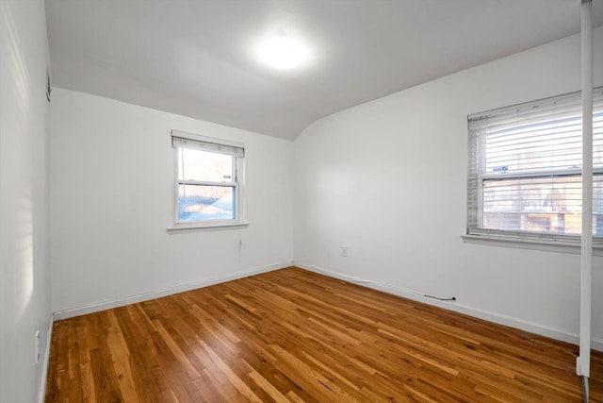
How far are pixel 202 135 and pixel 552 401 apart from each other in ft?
12.8

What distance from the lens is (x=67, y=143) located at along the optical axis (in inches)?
93.7

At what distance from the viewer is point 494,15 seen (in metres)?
1.75

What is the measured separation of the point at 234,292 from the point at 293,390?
5.88 ft

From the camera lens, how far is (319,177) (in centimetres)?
391

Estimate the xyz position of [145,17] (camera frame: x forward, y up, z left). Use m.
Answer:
(1.70, 1.28, 1.09)

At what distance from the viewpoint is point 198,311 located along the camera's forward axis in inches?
99.2

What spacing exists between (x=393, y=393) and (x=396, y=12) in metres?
2.49

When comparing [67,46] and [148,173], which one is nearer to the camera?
[67,46]

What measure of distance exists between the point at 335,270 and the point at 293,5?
3.14 meters

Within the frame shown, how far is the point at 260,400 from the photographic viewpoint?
4.59 feet

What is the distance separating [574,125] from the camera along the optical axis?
6.43ft

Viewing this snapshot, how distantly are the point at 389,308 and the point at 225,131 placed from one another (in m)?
3.09

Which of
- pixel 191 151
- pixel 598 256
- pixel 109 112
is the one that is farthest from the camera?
pixel 191 151

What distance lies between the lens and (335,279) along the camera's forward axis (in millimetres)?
3562

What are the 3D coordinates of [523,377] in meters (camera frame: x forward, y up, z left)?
(1.58, -1.14, -1.44)

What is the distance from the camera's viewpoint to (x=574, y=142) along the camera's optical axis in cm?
196

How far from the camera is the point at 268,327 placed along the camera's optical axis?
222 cm

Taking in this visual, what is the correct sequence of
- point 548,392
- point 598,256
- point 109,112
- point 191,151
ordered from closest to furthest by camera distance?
1. point 548,392
2. point 598,256
3. point 109,112
4. point 191,151

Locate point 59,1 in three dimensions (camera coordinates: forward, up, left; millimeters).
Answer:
(1553, 1274, 1542)

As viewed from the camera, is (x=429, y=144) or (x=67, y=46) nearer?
(x=67, y=46)

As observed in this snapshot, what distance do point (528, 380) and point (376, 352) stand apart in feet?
3.04

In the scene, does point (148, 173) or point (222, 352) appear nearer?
point (222, 352)
